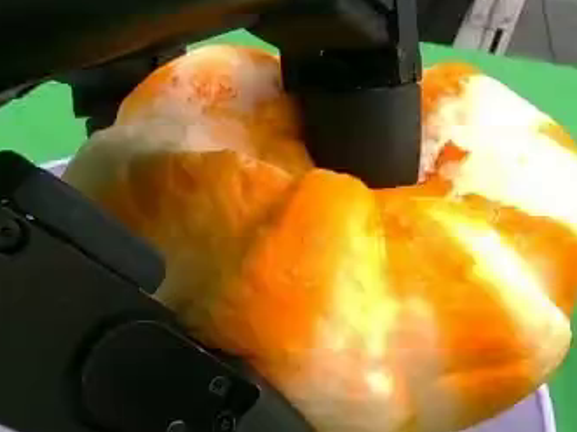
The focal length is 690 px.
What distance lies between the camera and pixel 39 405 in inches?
3.40

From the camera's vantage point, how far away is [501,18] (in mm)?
1004

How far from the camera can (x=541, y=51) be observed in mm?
2738

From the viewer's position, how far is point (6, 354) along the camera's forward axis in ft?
0.273

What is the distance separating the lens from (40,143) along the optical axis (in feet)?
1.026

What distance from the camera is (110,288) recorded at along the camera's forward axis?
0.089 meters

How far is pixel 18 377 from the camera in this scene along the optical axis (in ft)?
0.277
